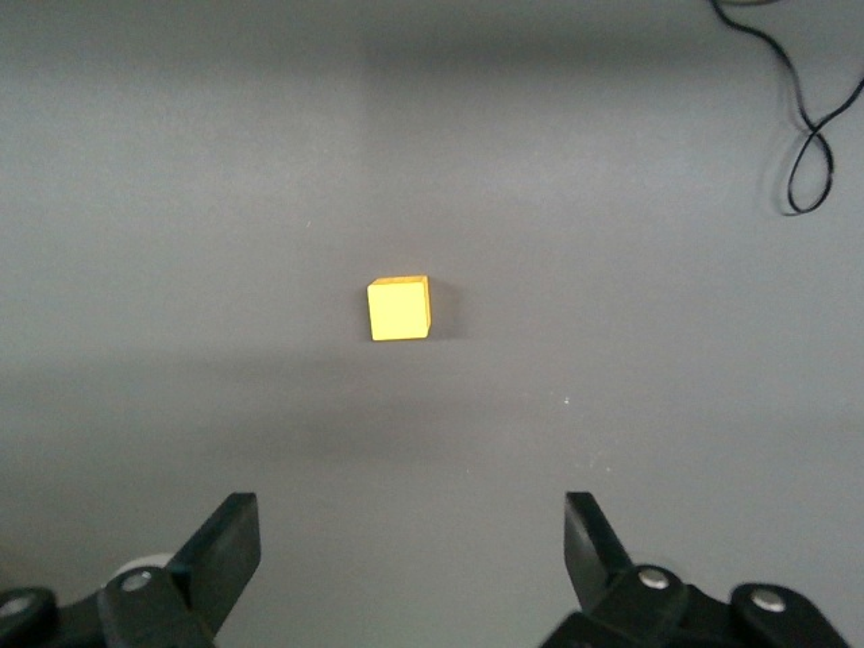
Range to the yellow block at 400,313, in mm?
466 mm
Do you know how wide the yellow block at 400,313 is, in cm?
5.3 cm
